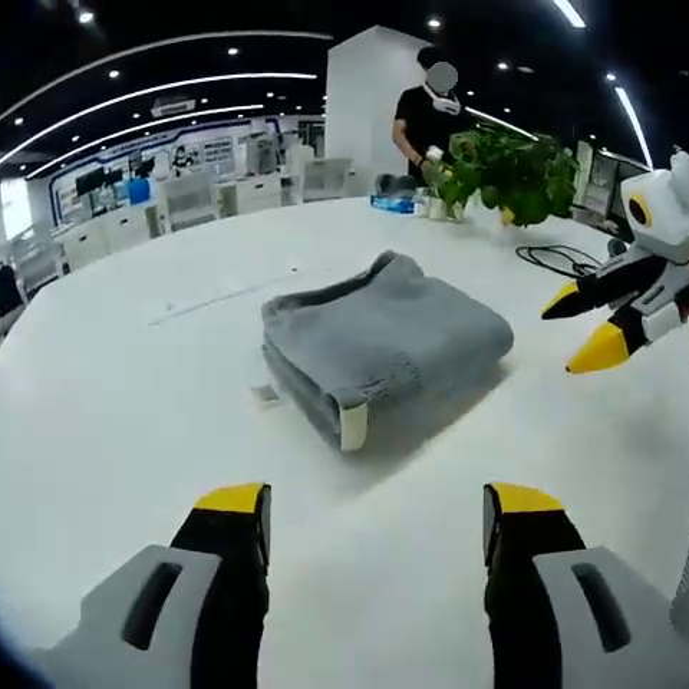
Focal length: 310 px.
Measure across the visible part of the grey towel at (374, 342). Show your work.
True size ≈ 19.1 cm
Edge pixels: (280, 382), (474, 301)
Size in the image = √((474 - 280)² + (382 - 301)²) = 210 px
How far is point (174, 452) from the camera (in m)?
0.177
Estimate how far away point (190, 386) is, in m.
0.234
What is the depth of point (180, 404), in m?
0.216
